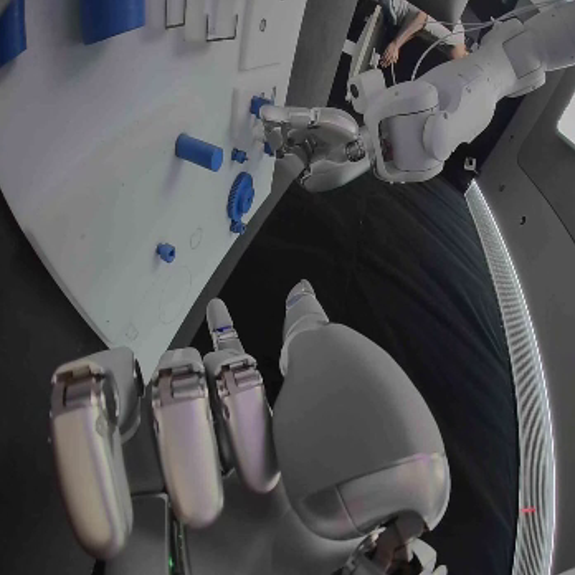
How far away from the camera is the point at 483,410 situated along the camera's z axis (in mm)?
768

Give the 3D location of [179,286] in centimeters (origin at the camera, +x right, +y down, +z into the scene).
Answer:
(-13.4, -0.4, 25.7)

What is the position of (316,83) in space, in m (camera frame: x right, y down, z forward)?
(0.068, -0.410, 0.475)

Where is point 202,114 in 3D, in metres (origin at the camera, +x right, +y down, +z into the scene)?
(-0.075, -0.125, 0.171)

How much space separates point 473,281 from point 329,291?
1.253 m

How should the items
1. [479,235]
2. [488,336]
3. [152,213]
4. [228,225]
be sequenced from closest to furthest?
[152,213], [228,225], [488,336], [479,235]

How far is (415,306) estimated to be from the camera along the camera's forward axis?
3.138 ft

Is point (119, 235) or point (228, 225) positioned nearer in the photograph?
point (119, 235)

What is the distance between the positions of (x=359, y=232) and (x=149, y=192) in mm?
1094

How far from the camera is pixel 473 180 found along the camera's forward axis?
2.346 m

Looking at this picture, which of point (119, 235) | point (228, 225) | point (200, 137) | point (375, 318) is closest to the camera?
point (119, 235)

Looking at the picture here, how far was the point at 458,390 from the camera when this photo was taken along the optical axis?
78.8 cm

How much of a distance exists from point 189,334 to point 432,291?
117.7cm

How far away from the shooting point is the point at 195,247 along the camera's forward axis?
264mm

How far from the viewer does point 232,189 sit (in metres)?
0.298

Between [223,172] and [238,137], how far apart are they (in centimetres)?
4.2

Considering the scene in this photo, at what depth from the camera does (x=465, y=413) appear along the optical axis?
0.739 m

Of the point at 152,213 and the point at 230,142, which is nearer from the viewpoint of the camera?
the point at 152,213

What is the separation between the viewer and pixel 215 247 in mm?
323

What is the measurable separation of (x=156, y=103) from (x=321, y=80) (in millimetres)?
533

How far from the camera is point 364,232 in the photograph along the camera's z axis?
1127mm

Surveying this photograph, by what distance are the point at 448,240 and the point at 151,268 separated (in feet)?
6.120

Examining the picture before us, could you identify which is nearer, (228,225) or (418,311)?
(228,225)
